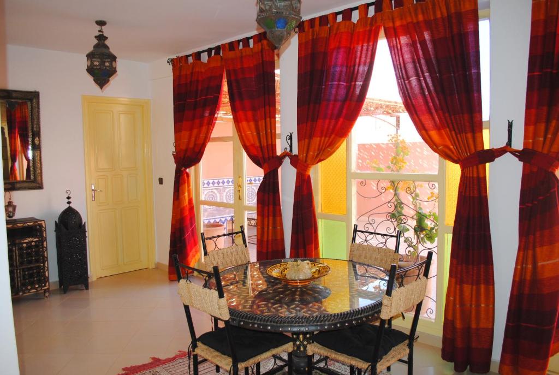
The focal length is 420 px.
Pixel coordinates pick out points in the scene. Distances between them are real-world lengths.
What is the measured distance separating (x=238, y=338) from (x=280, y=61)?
2532 mm

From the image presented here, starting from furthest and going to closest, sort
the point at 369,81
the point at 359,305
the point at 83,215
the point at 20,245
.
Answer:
the point at 83,215 > the point at 20,245 > the point at 369,81 > the point at 359,305

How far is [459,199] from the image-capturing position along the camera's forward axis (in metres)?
2.83

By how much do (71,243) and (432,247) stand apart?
148 inches

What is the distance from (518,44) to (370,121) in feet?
3.94

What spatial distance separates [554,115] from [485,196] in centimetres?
61

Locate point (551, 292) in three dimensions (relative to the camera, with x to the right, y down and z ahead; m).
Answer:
(1.61, 0.62, 2.50)

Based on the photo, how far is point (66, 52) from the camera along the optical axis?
15.8 feet

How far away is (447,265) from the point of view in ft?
10.4

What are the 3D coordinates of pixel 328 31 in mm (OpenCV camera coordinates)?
(398, -1272, 3443)

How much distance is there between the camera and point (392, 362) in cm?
227

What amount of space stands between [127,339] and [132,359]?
384mm

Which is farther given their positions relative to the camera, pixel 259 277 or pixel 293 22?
pixel 259 277

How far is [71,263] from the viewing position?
15.4 ft

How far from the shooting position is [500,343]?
9.31ft

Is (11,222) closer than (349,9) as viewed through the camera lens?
No

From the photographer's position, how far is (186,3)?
334 cm

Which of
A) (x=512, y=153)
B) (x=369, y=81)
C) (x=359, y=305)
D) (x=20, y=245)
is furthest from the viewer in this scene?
(x=20, y=245)

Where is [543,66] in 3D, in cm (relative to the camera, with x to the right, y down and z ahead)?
(155, -71, 249)

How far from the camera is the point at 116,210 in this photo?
5.36m

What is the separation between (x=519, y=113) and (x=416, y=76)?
0.70 m

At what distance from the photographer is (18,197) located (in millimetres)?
4562
